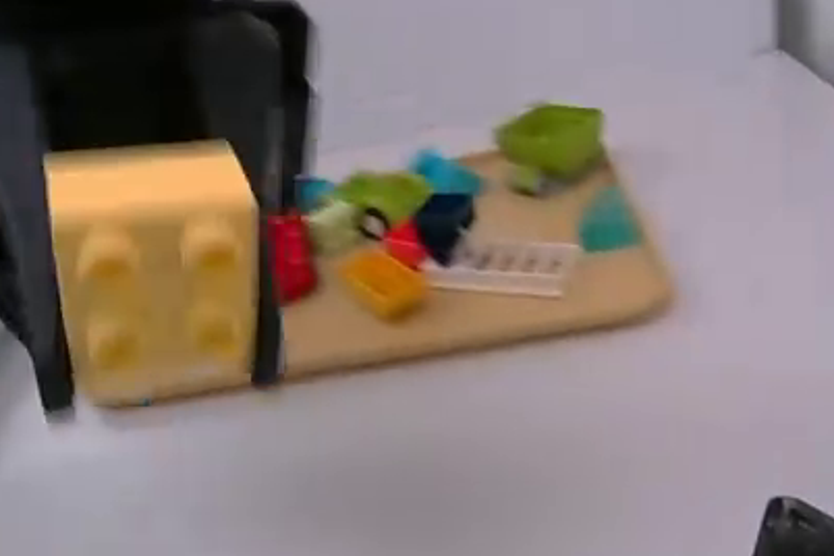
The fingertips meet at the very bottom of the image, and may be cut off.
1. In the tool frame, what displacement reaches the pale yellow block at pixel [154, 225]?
The fingertips will meet the pale yellow block at pixel [154, 225] after a gripper-frame move of 32 mm to the left, 20 mm up and 47 mm forward.
